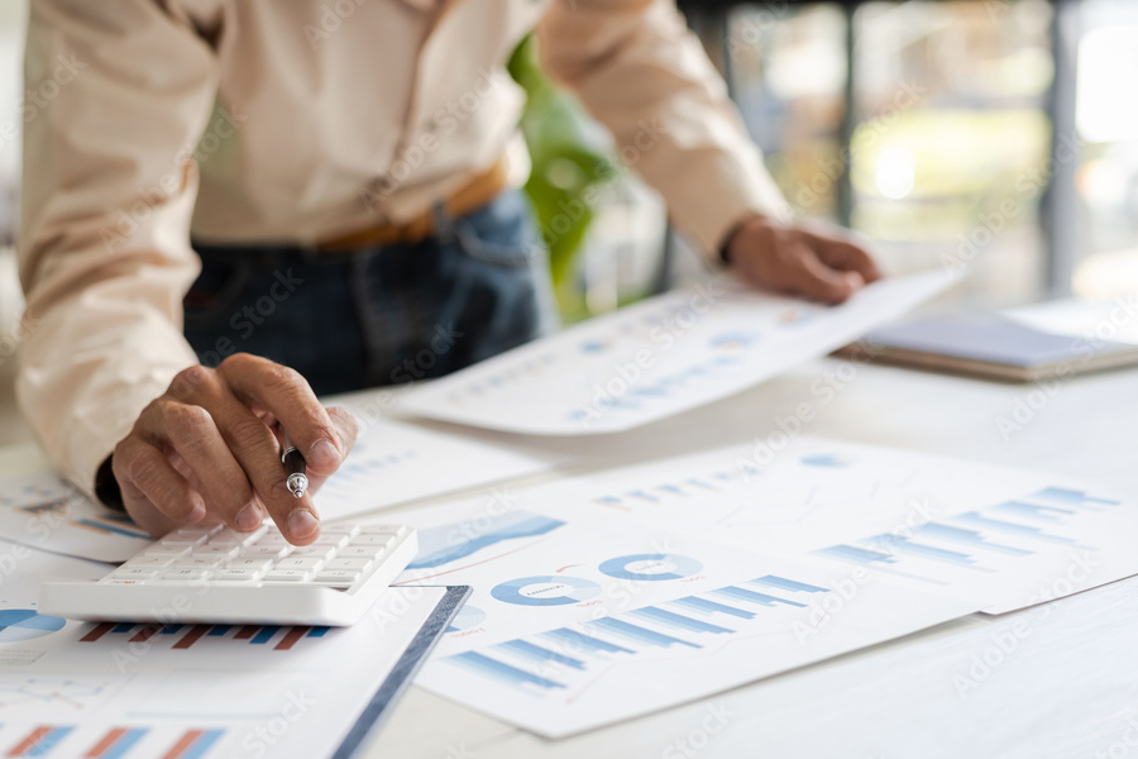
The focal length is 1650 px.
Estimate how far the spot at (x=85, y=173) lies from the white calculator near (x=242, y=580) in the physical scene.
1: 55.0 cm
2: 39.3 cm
2: 39.3 cm
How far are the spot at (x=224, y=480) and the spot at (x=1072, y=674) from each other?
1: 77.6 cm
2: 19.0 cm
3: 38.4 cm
3: 38.4 cm
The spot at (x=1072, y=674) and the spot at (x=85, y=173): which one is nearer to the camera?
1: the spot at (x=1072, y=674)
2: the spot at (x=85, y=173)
1: the spot at (x=1072, y=674)
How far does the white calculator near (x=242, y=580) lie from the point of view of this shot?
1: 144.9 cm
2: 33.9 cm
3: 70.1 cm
3: 70.1 cm
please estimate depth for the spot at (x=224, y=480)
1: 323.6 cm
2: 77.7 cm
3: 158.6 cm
2: 77.7 cm
